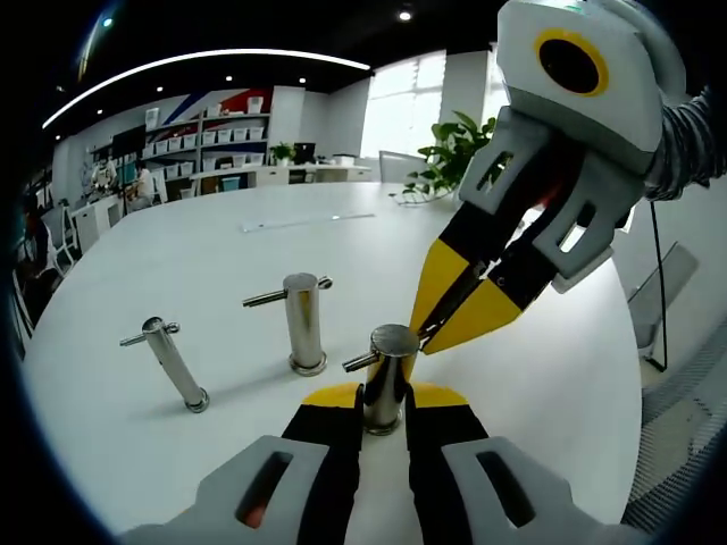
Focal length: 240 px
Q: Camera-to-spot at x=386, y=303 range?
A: 22.9 centimetres
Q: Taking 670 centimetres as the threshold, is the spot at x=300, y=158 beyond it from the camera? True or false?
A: false
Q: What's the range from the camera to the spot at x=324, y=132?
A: 486.5 centimetres
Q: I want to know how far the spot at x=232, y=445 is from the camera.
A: 8.7 centimetres
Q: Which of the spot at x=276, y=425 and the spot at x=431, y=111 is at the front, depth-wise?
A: the spot at x=276, y=425
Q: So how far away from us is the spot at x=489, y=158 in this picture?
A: 9.6 centimetres
